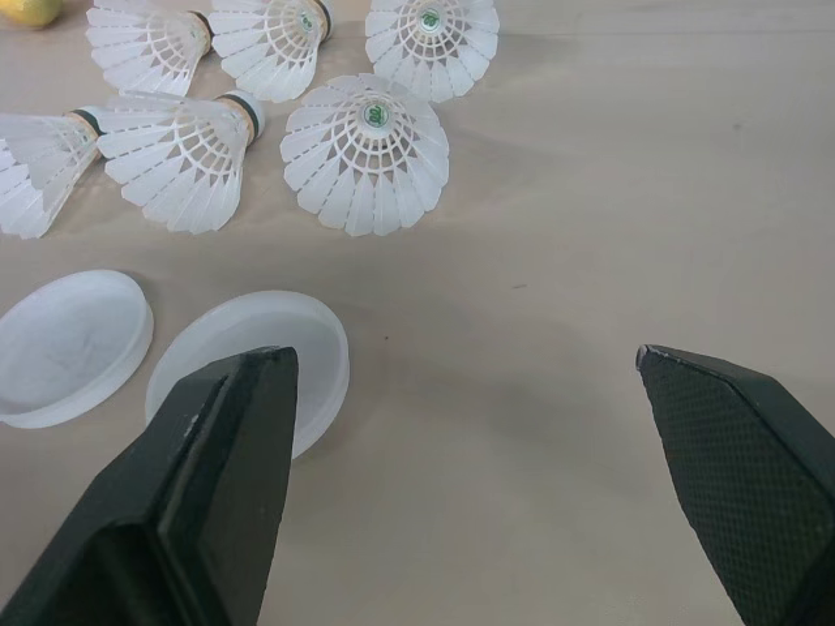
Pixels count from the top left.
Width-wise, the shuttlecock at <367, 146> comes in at 6.6 cm.
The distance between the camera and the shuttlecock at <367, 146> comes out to 19.9 cm.
